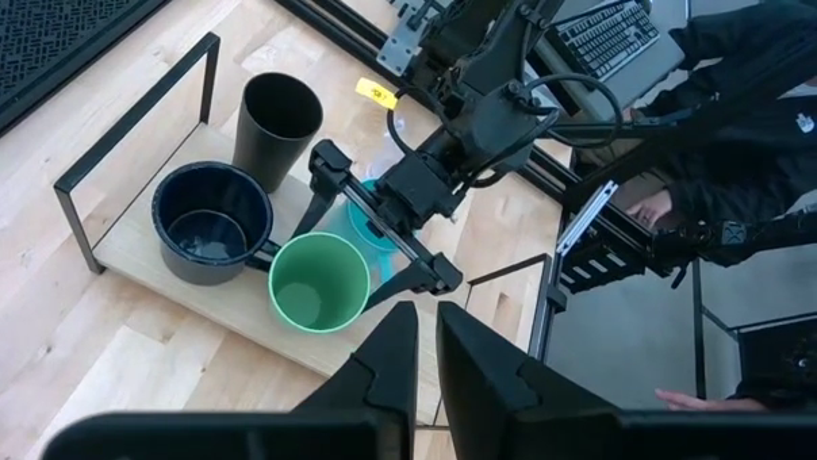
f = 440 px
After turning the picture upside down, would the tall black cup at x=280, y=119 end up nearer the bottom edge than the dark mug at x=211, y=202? yes
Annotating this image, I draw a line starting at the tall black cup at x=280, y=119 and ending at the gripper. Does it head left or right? right
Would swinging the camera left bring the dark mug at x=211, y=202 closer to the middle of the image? yes
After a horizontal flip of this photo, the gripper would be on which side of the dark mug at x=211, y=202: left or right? left
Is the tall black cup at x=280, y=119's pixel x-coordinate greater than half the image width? no
